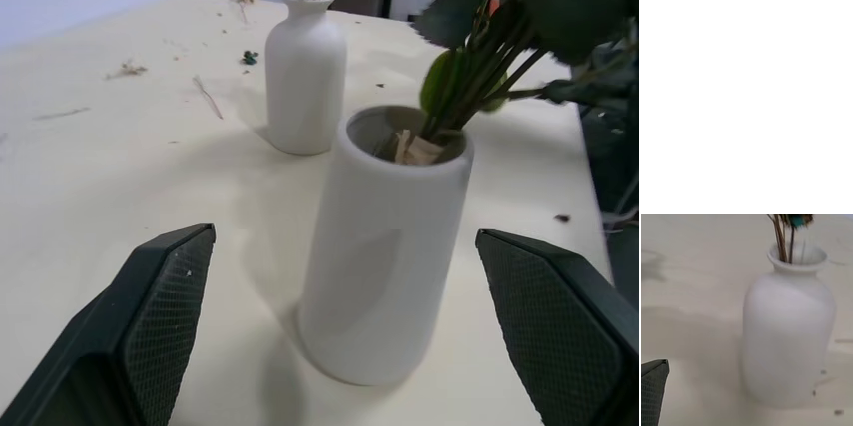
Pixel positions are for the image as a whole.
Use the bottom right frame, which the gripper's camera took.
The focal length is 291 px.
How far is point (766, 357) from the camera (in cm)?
24.8
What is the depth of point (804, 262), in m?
0.229
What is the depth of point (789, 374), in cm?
25.0
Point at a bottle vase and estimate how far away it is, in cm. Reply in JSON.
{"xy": [788, 342], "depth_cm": 23.1}
